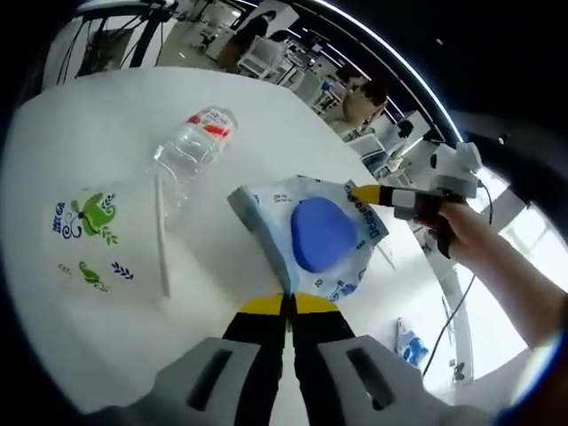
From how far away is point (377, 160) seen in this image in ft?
8.513

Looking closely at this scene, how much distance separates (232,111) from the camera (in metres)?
0.308

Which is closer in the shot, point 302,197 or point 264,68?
point 302,197

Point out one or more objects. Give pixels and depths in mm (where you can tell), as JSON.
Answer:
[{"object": "white cup", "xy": [93, 244]}, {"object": "clear bottle", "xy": [191, 146]}, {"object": "white table", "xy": [266, 132], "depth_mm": 346}]

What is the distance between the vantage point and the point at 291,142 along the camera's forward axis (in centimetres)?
40.1

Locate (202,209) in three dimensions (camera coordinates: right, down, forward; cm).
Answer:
(-8.1, -0.1, 16.3)

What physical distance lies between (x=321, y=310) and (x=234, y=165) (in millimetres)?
200

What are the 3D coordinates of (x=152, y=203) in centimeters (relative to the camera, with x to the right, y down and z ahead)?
(-11.7, -0.6, 12.8)

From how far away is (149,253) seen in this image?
0.355ft

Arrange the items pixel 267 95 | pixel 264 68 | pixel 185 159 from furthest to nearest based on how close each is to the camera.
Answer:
1. pixel 264 68
2. pixel 267 95
3. pixel 185 159

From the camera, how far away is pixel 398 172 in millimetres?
2496

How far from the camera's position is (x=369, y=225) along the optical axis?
0.240 meters

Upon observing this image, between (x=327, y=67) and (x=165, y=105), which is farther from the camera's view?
(x=327, y=67)

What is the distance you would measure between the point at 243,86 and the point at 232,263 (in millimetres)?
490

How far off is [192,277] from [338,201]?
185 mm

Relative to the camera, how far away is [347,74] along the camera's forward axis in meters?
2.348

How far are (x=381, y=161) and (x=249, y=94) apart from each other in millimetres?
2685

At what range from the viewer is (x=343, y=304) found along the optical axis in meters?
0.216
